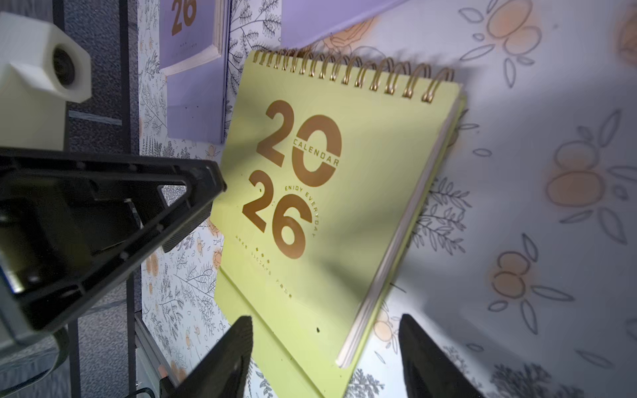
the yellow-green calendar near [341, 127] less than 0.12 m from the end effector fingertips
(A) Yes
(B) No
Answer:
A
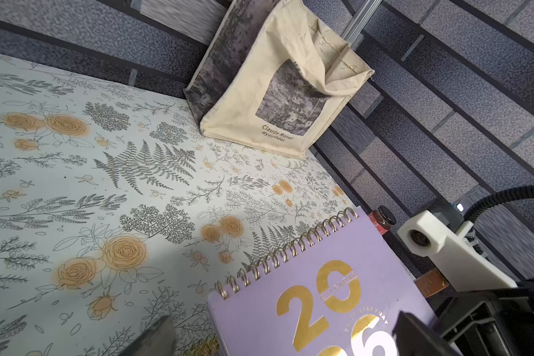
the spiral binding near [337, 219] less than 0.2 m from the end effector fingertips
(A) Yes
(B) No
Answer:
A
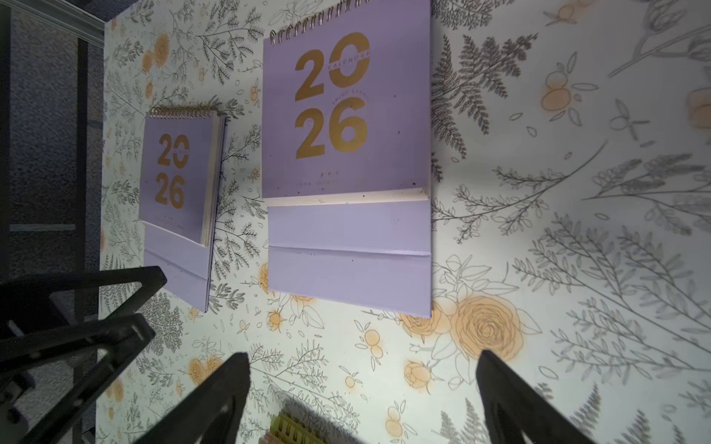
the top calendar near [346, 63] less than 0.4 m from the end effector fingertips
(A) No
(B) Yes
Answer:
B
